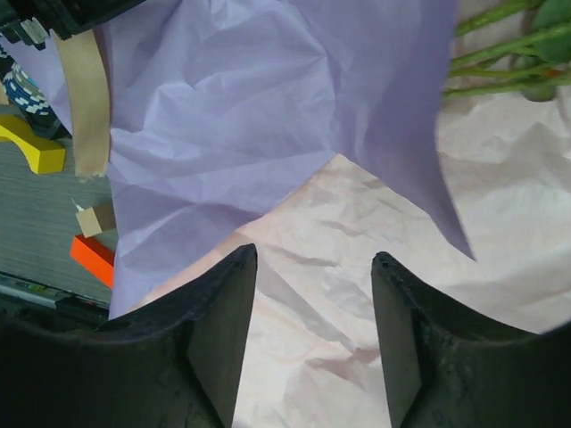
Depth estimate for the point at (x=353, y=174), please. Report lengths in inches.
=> 10.4 inches
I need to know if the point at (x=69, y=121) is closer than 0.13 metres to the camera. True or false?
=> false
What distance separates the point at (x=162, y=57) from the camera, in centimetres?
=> 23.7 centimetres
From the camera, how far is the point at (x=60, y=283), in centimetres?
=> 45.0 centimetres
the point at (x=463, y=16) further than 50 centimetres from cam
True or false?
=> false
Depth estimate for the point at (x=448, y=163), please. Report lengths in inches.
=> 9.2 inches
